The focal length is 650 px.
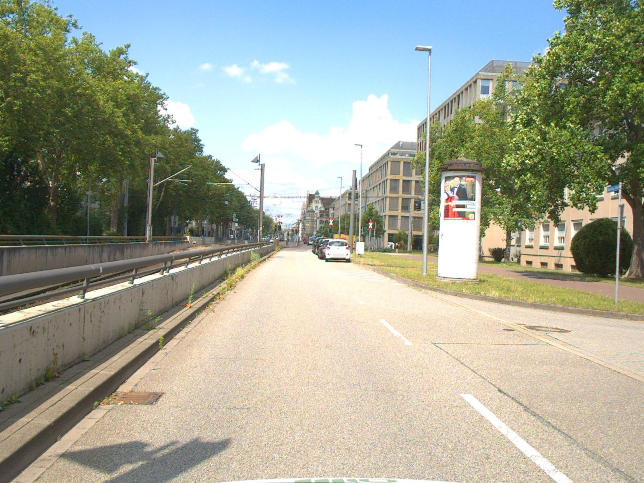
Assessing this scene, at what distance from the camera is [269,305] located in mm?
15467

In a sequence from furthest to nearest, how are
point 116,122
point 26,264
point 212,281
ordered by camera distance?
point 116,122
point 26,264
point 212,281

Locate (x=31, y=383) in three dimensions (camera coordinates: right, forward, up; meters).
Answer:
(-2.55, 5.67, -1.19)

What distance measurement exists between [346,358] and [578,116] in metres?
25.4

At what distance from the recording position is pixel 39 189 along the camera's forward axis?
51972mm

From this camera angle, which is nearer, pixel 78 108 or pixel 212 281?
pixel 212 281

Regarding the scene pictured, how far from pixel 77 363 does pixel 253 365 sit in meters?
2.19

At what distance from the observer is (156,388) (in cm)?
683

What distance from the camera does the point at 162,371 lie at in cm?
777

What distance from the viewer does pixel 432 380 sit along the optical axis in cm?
752

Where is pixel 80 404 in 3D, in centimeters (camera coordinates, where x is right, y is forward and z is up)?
(-206, 552, -132)

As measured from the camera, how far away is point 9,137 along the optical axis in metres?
41.3

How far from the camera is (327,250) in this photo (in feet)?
145

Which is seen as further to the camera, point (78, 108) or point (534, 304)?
point (78, 108)

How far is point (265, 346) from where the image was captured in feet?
31.6

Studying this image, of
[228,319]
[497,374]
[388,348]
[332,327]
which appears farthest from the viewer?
[228,319]

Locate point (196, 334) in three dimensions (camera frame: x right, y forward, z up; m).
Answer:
(-2.05, 10.60, -1.45)

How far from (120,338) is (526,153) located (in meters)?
26.5

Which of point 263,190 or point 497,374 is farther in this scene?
point 263,190

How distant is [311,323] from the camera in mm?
12238

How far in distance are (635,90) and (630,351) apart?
68.2ft

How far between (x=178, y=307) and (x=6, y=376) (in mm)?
8041

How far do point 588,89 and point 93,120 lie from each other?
3772 centimetres
